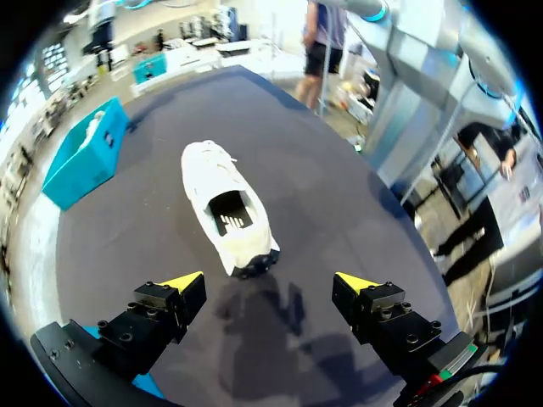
(1) Let me know whether point (263, 234) is farther from the camera than 5 inches. Answer yes or no.
Solution: yes
(2) Depth of point (389, 270) from the viewer?
Solution: 10.9 inches
(3) Tell me the distance from the viewpoint to point (338, 203).
Solution: 13.7 inches
(4) Is point (258, 341) less than 6 inches out from the lens? Answer yes or no.
Solution: no
(5) Point (265, 178): more than 30 inches from the lens or not? Answer yes or no.
Solution: no
(6) Tell me how far into the scene point (267, 210) sits, measured from the camera.
Solution: 13.1 inches
(7) Distance from point (258, 341) to point (267, 210)?
Solution: 9.1 inches
(8) Tell me if point (333, 113) is beyond 50 inches from the camera. Answer yes or no.
Solution: yes
